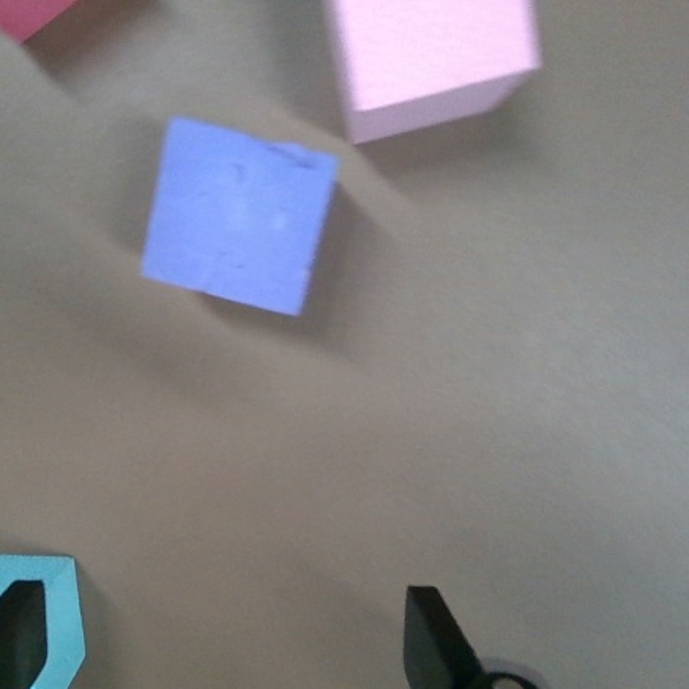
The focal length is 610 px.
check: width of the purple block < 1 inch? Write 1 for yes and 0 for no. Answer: 0
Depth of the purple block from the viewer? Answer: 8.8 inches
